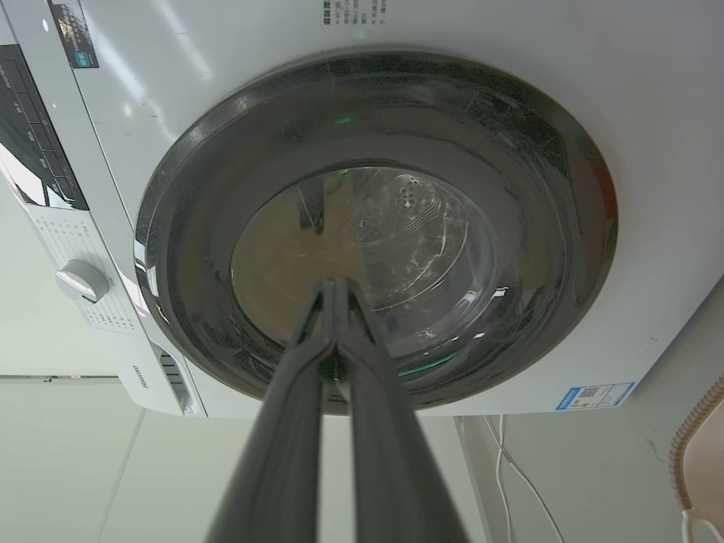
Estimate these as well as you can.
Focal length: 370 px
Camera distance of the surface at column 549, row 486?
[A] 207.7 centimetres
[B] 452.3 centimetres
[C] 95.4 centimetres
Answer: C
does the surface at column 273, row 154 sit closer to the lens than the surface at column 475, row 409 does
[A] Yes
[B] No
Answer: A
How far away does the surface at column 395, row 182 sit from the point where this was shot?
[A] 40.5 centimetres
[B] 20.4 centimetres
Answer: A
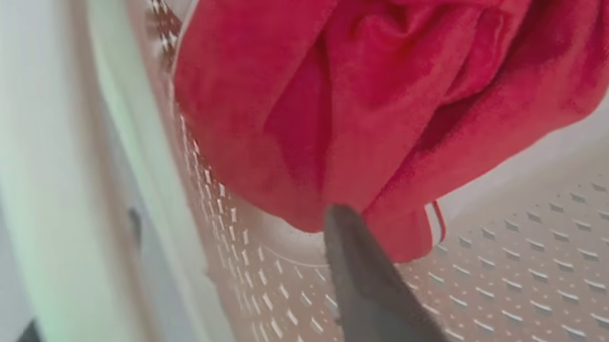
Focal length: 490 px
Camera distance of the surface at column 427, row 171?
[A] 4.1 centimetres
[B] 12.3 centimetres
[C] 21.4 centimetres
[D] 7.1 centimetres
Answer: C
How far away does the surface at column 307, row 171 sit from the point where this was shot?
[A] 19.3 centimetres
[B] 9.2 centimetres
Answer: A
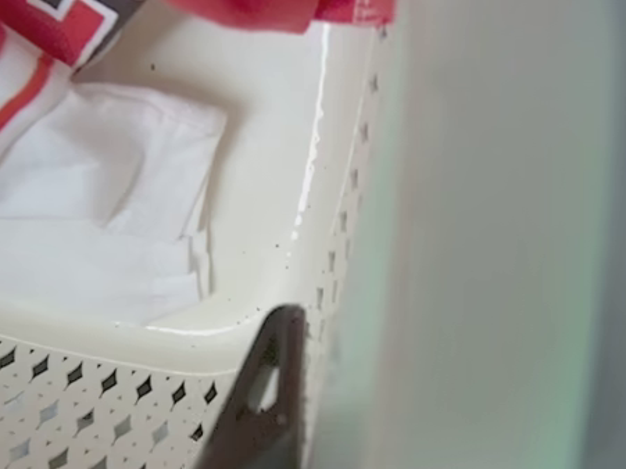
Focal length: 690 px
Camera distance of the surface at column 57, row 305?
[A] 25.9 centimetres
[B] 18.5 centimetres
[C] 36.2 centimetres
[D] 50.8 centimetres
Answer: A
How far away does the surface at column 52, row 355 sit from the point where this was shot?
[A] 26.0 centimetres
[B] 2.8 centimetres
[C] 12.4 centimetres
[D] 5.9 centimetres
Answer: A
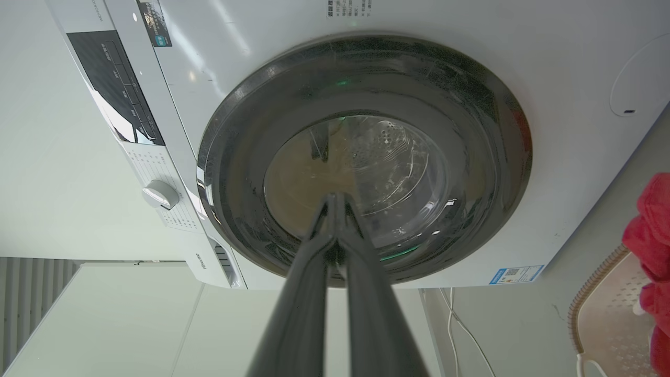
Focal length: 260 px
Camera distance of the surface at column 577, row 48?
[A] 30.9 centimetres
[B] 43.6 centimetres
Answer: A
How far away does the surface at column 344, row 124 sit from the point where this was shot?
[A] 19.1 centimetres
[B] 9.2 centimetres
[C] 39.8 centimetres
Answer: C
